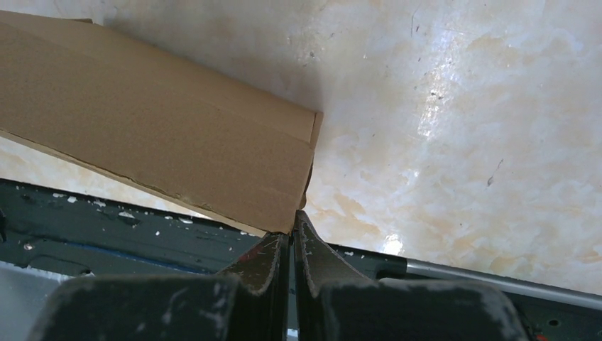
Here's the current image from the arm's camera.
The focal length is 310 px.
Query: Estimate the true distance between the surface at [58, 192] and the surface at [25, 188]. Answer in m.
Result: around 0.038 metres
Query: Estimate the true distance between the surface at [16, 210] and the surface at [574, 240]. Answer in m.
Result: around 0.532 metres
Query: Estimate the true distance between the surface at [117, 153] and the surface at [39, 225]. Answer in m.
Result: around 0.306 metres
Query: I'm trying to tell which is farther from the camera, the surface at [39, 225] or the surface at [277, 196].
Result: the surface at [39, 225]
Query: Find the depth of the surface at [117, 153]. Answer in m.
Result: around 0.126 metres
Query: Guess how far the surface at [574, 240] is from the lens. Answer in m.
Result: around 0.234 metres
Query: does the camera sit more than 0.22 metres from the surface at [16, 210]
Yes or no?
Result: yes
